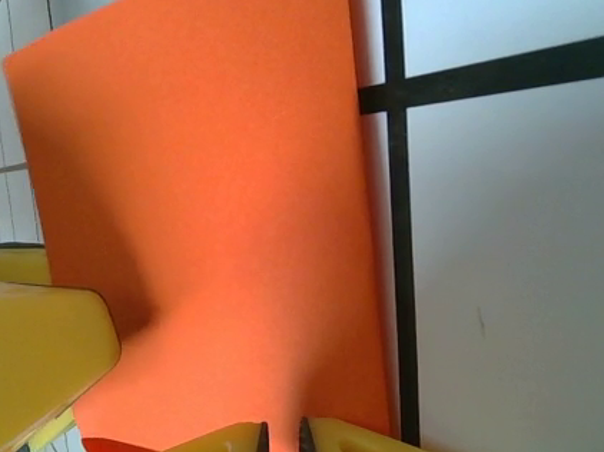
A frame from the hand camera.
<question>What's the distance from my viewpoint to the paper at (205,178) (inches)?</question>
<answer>3.9 inches</answer>
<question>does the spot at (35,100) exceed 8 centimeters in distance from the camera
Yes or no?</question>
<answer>yes</answer>
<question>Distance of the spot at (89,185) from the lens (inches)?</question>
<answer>4.8 inches</answer>
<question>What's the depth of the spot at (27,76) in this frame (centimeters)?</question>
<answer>12.8 centimeters</answer>
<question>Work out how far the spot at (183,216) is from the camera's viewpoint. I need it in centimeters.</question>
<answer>10.5 centimeters</answer>
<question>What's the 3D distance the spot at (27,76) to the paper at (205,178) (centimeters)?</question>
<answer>6.0 centimeters</answer>
